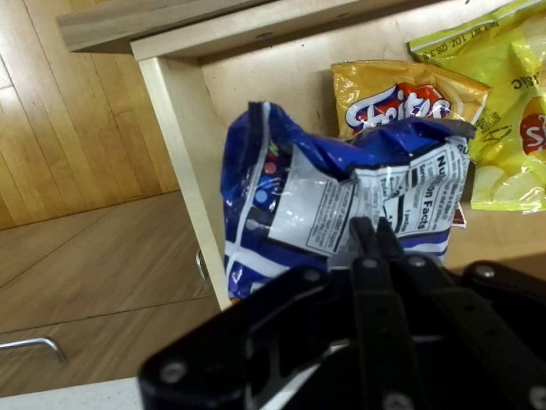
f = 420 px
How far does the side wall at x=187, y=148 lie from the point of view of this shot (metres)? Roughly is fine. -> 0.29 m.
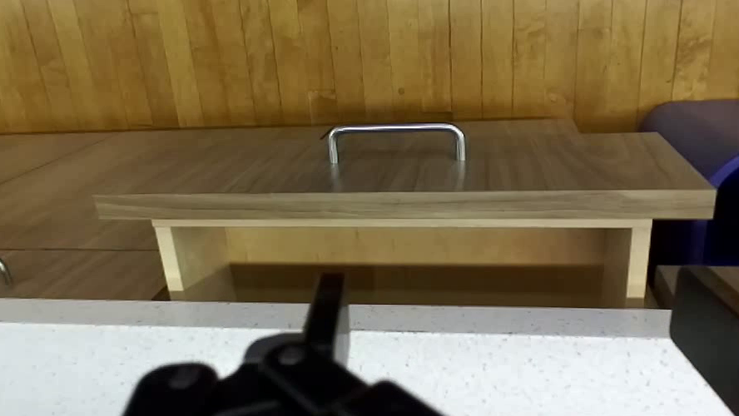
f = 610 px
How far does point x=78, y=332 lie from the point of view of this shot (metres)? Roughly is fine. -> 0.44 m.
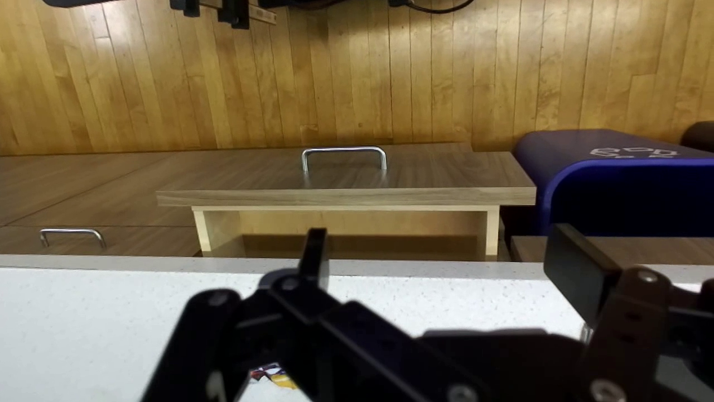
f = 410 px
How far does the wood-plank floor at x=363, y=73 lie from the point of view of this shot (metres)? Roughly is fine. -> 1.19 m.
